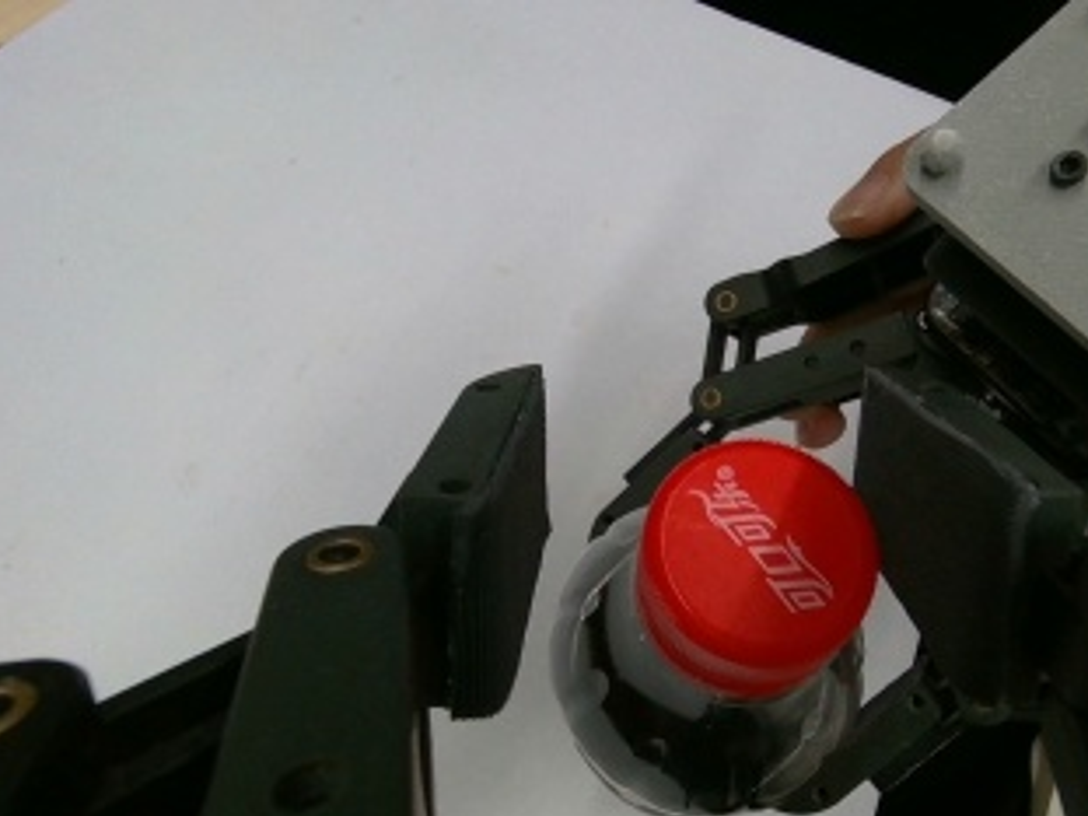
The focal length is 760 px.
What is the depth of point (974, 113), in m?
0.11
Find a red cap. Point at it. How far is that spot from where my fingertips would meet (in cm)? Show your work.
Where the fingertips would meet: pixel (719, 434), depth ≈ 11.2 cm
Red cap: pixel (757, 576), depth ≈ 10.4 cm
Ahead = object depth - fingertip depth = 10.4 - 11.2 = -0.8 cm
Right of the fingertips ≈ 0.5 cm
Down from the fingertips ≈ 1.9 cm
Straight-line distance = √(ahead² + right² + down²) = √((-0.8)² + 0.5² + 1.9²) = 2.1 cm
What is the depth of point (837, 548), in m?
0.11
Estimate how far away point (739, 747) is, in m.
0.13
